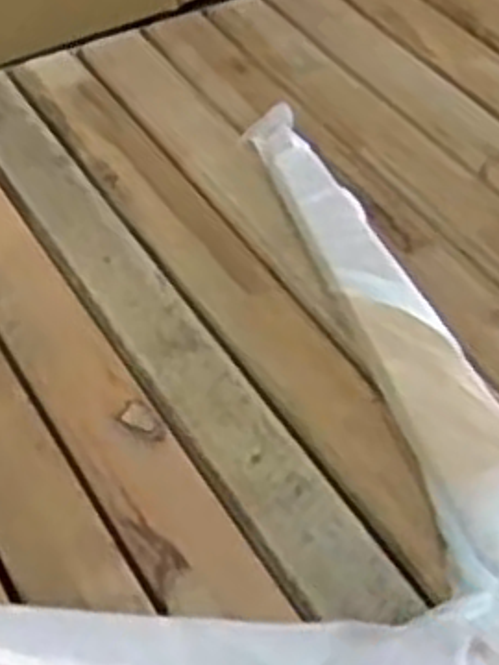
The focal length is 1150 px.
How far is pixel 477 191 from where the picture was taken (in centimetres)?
136.0

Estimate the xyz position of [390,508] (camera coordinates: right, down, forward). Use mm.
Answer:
(131, 163, 1088)

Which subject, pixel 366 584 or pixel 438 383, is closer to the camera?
pixel 366 584

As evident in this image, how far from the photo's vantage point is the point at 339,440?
3.705 ft

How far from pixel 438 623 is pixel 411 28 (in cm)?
89.3

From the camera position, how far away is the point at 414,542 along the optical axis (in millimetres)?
1070

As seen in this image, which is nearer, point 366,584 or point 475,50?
point 366,584

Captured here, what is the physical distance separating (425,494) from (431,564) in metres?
0.065

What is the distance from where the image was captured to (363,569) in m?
1.034

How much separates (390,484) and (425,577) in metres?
0.092

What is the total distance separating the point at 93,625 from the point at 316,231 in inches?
18.46

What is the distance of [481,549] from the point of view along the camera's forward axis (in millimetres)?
1016

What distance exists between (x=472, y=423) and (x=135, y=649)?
1.256 feet

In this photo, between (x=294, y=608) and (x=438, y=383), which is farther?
(x=438, y=383)

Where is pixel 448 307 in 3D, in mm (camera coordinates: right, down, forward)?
(213, -27, 1245)

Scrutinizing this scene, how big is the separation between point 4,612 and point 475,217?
2.254 feet

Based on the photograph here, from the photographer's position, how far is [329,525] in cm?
108.1

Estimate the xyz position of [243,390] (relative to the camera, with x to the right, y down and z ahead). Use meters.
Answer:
(-0.007, 0.057, 1.146)

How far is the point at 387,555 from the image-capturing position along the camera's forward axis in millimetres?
1069

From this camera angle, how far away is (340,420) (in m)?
1.138

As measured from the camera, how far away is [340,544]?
41.79 inches

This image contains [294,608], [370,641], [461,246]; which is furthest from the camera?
[461,246]

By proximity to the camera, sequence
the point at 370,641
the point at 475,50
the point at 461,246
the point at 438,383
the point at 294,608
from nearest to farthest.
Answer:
1. the point at 370,641
2. the point at 294,608
3. the point at 438,383
4. the point at 461,246
5. the point at 475,50
